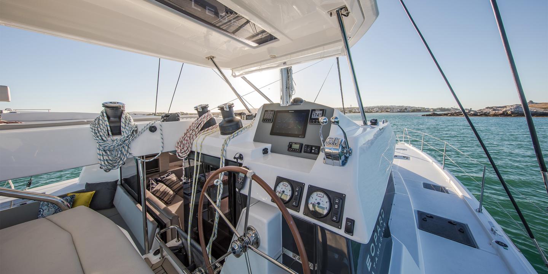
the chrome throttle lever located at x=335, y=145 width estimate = 12.0 centimetres
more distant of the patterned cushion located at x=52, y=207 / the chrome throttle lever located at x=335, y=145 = The patterned cushion
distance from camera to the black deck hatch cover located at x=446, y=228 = 188.0 centimetres
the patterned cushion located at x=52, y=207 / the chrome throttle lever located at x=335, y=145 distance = 274.3 centimetres
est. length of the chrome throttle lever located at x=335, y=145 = 22.9 centimetres
